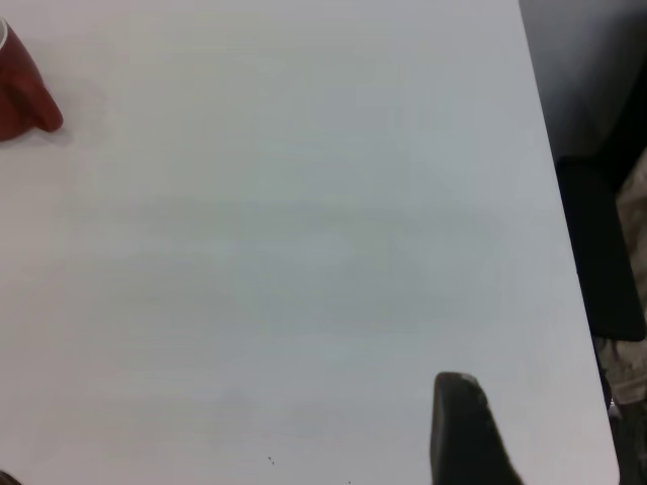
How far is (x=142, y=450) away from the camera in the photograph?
1.370ft

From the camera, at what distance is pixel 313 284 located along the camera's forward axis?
477mm

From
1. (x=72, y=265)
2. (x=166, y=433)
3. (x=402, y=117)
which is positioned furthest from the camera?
(x=402, y=117)

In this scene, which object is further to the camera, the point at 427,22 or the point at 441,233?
the point at 427,22

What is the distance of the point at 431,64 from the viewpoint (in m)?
0.587

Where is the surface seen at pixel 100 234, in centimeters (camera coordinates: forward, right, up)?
(49.4, -17.4, 1.0)

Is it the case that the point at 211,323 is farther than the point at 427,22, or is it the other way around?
the point at 427,22

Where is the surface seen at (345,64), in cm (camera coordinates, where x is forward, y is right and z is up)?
(58.5, 2.5, 17.4)

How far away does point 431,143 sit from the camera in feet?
1.779

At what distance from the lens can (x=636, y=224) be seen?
2.617 feet

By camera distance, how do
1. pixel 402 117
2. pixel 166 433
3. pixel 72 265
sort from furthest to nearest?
1. pixel 402 117
2. pixel 72 265
3. pixel 166 433

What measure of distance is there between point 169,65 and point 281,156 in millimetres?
150

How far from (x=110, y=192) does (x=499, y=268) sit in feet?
1.058

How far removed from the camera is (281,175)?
1.719ft

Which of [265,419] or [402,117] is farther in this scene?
[402,117]

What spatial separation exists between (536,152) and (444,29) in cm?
16.2

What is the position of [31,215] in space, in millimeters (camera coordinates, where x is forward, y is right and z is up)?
(502, -232, 26)

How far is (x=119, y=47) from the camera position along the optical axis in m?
0.590

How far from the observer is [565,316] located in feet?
1.534

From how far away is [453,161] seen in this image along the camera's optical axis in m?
0.534

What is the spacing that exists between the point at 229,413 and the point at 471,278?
21.0 centimetres

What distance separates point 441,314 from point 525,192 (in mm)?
137

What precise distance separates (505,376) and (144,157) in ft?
1.124
